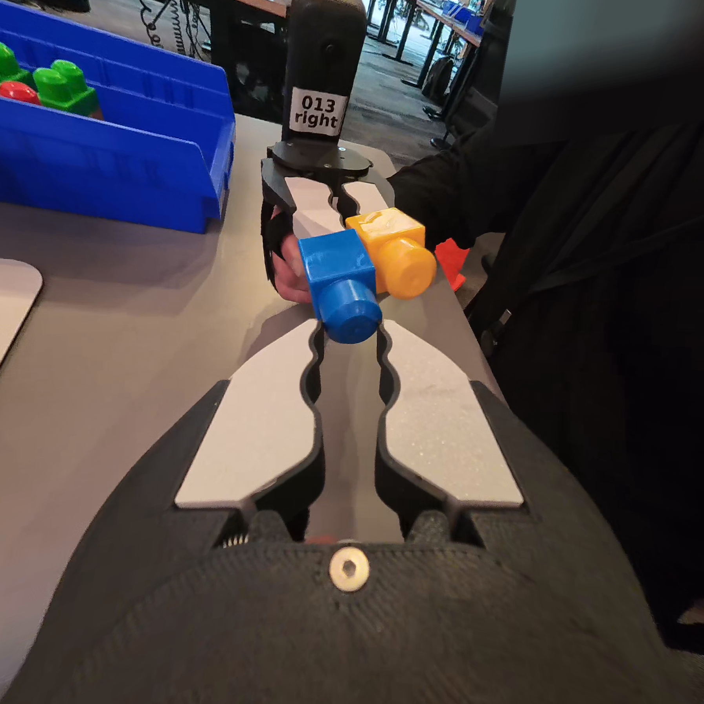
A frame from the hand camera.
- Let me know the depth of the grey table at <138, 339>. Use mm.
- around 264 mm
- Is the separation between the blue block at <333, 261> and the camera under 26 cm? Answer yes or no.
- yes
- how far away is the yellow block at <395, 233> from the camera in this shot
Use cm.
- around 15.6 cm
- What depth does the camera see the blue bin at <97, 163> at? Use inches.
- around 11.0 in
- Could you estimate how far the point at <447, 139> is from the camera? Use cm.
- around 326.7 cm
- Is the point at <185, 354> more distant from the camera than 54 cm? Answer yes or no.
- no
